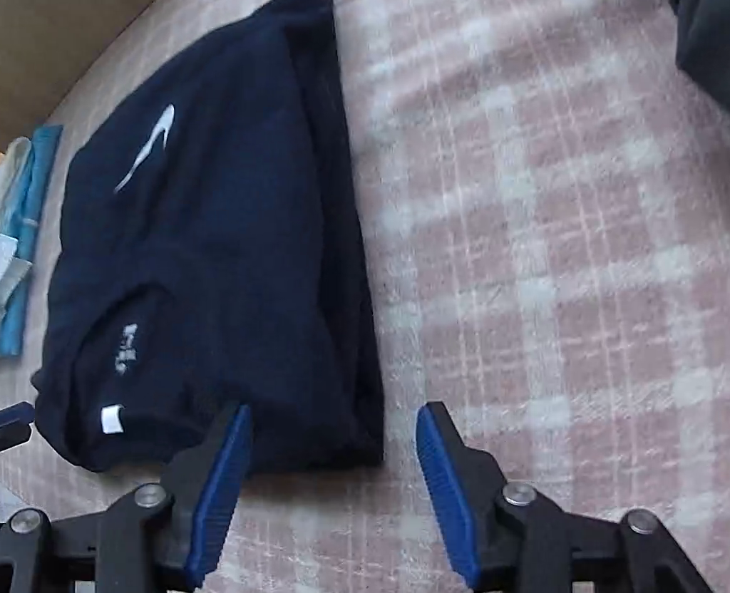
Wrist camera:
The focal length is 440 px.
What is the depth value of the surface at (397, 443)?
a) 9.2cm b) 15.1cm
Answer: b
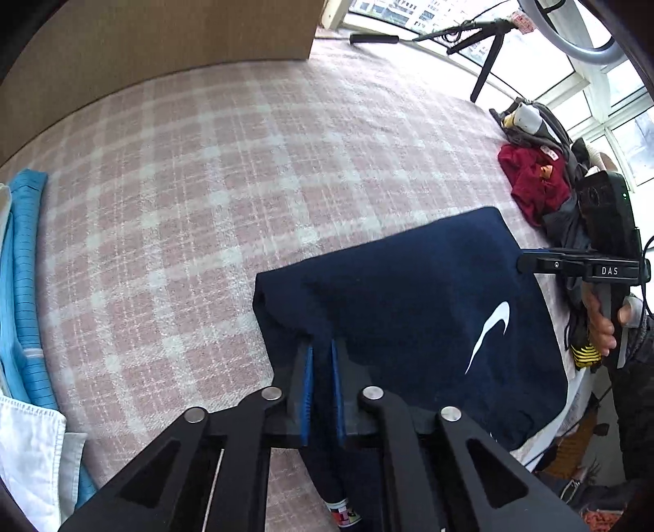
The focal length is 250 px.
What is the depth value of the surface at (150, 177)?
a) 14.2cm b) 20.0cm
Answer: a
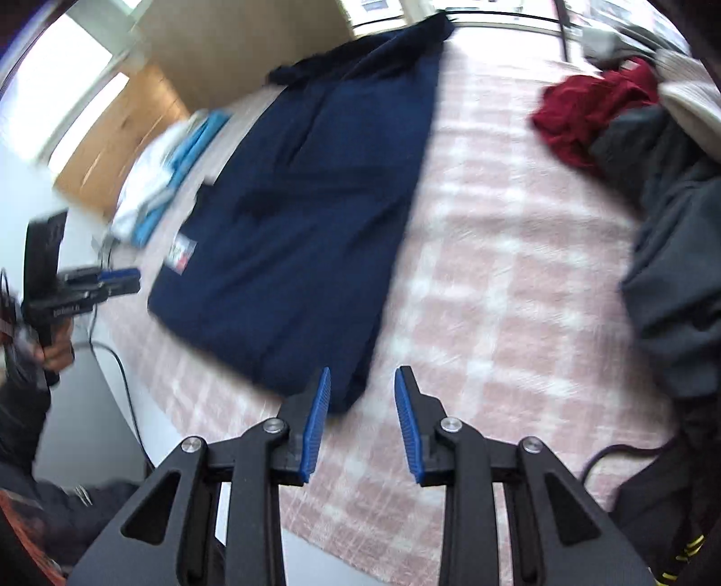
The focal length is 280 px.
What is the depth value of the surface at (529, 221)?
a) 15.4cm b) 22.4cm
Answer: a
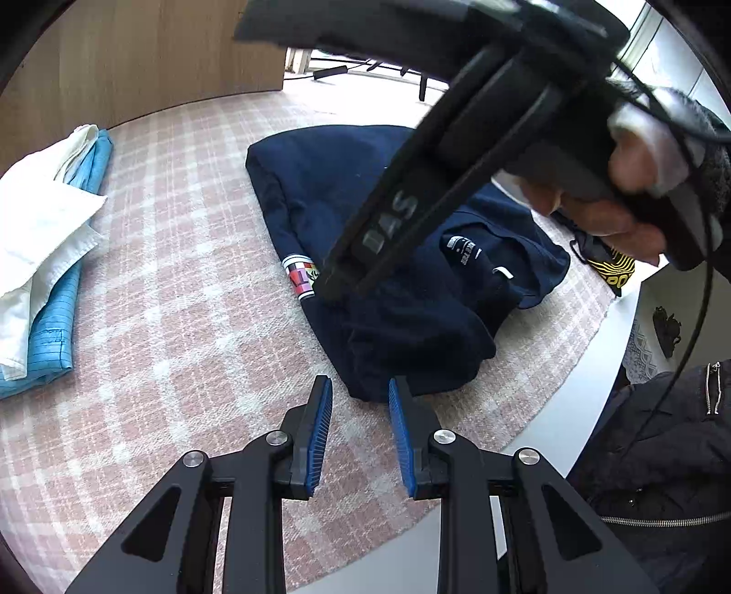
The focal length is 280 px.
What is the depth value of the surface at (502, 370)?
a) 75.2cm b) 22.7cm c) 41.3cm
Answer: b
